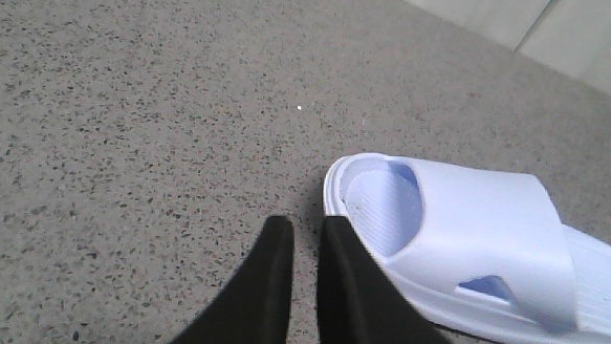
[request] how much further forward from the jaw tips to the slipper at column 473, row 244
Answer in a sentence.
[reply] The forward offset of the slipper at column 473, row 244 from the gripper's fingertips along the tool axis is 4.6 inches.
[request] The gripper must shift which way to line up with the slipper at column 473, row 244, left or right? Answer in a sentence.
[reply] Relative to the gripper, the slipper at column 473, row 244 is on the right.
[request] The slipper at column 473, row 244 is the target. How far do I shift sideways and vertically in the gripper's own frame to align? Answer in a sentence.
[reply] Aligning the claw with the slipper at column 473, row 244 in the tool frame takes 3.2 inches right and 3.2 inches down.
